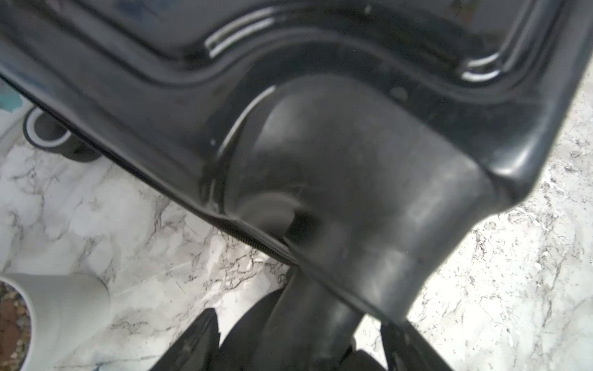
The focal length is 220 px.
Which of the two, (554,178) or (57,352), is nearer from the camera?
(57,352)

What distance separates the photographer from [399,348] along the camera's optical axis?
7.7 cm

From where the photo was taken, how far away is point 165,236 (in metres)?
0.263

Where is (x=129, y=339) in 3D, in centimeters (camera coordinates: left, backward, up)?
(18.5, -24.2, -15.9)

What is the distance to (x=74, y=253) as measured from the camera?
0.256 metres

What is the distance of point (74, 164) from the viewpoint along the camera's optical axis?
27.5cm

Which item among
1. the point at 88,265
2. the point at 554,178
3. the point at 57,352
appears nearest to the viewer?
the point at 57,352

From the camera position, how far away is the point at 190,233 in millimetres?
264

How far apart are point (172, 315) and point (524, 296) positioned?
0.410 metres

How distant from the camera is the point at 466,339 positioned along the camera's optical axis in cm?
25.5

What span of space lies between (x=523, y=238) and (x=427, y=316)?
0.154 meters

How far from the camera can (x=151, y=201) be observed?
0.270 m

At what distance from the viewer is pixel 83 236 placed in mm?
260

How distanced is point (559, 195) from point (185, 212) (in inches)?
18.55

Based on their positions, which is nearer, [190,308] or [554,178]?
[190,308]

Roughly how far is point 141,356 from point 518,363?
16.54 inches

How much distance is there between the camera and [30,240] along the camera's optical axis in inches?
10.11

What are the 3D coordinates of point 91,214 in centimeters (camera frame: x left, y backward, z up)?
(24.6, -26.4, -3.3)

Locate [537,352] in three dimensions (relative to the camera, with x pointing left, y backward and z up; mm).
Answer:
(-275, -256, -177)

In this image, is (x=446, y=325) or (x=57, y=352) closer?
(x=57, y=352)

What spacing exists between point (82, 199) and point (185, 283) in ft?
0.523

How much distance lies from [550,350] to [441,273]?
141 mm

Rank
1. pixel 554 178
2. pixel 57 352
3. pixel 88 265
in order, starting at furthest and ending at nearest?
pixel 554 178 → pixel 88 265 → pixel 57 352
